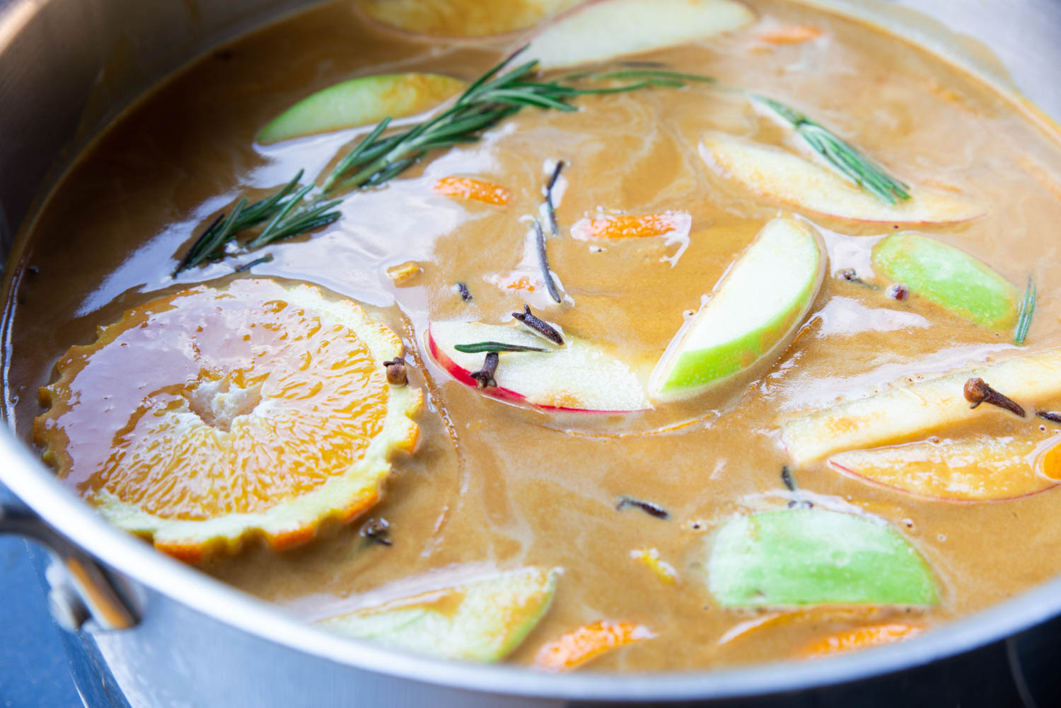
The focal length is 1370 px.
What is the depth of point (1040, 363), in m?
0.287
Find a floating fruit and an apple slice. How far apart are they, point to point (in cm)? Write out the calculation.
Floating fruit: pixel (228, 416), depth ≈ 26.3 cm
Apple slice: pixel (823, 185), depth ≈ 32.8 cm
Gap across the image ≈ 13.9 cm
Depth gap = 32.8 - 26.3 = 6.5 cm
Total distance = √(gap across the image² + depth gap²) = √(13.9² + 6.5²) = 15.3 cm
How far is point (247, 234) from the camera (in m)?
0.315
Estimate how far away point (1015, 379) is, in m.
0.283
